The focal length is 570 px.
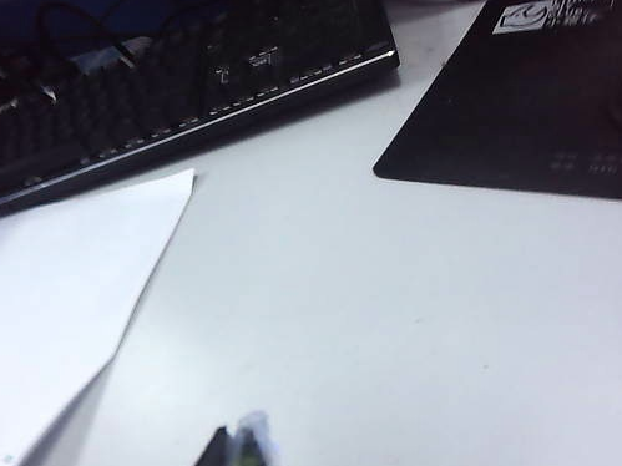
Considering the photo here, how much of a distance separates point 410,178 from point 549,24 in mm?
161

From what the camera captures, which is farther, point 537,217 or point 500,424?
point 537,217

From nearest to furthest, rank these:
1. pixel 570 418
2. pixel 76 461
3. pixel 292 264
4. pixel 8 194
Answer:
1. pixel 570 418
2. pixel 76 461
3. pixel 292 264
4. pixel 8 194

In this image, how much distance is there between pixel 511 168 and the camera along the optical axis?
11.56 inches

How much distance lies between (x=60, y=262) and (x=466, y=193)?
26.7cm

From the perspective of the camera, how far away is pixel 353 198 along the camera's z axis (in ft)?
1.06

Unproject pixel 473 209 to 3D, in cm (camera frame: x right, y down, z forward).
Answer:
(8.0, -1.1, 28.4)

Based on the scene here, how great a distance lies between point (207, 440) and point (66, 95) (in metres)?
0.36

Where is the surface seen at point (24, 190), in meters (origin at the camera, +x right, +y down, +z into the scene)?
(-0.227, -0.034, 0.440)

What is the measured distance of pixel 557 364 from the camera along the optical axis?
0.701 ft

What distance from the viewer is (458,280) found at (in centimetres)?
25.6

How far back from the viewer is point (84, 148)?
42.4cm

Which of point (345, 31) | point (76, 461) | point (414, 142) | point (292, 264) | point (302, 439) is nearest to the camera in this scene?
point (302, 439)

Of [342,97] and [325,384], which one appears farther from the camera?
[342,97]

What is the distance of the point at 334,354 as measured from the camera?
250 mm

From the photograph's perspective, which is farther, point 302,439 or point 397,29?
point 397,29

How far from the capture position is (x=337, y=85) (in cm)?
38.0

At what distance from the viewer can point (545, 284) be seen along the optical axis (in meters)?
0.24

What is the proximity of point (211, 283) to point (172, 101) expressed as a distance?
169 mm

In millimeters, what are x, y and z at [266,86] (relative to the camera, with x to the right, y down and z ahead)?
(-31, -101, 388)

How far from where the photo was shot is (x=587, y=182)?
0.882ft

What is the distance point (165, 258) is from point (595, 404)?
238 millimetres

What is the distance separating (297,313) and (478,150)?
5.31 inches
